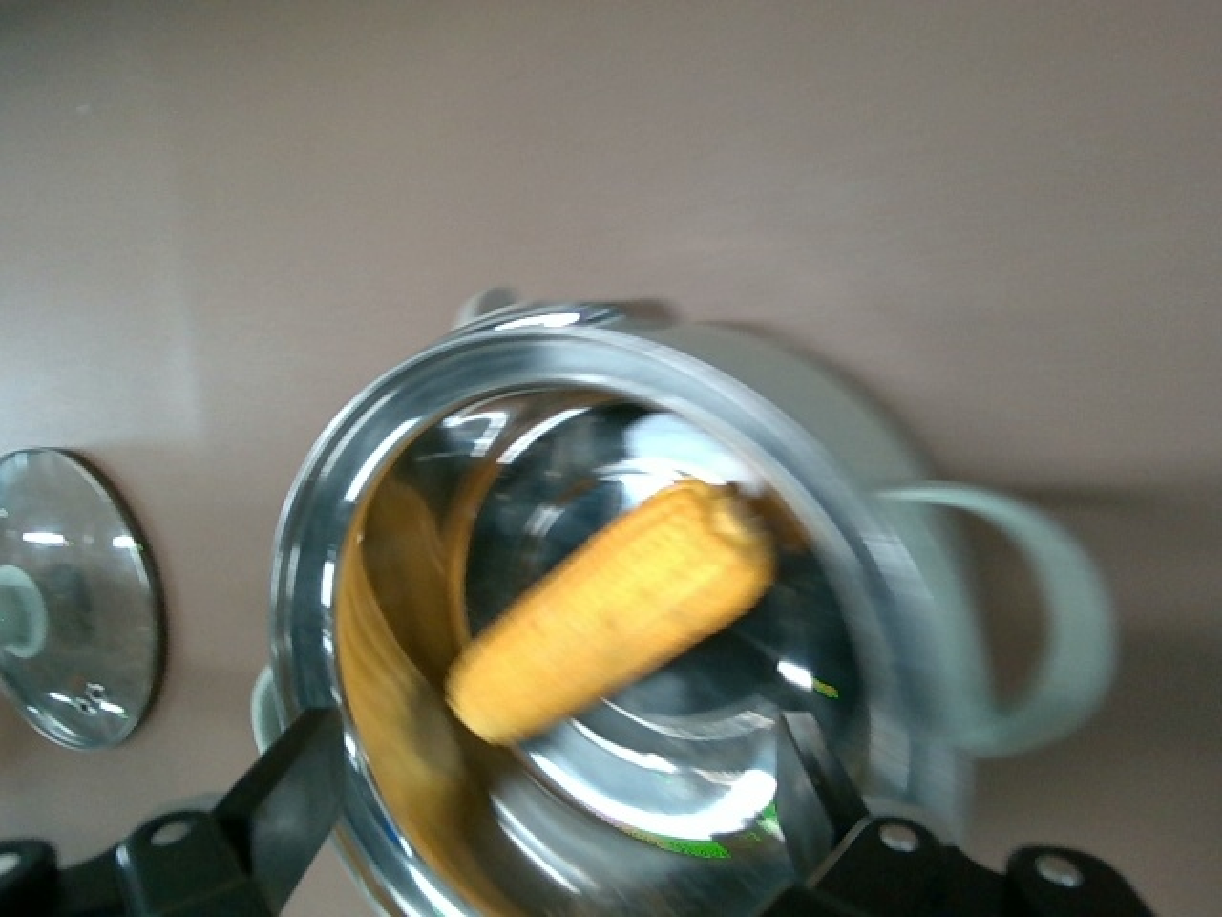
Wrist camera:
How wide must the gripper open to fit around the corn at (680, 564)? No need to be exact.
0.05 meters
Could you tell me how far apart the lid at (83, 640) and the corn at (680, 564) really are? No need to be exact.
0.53 meters
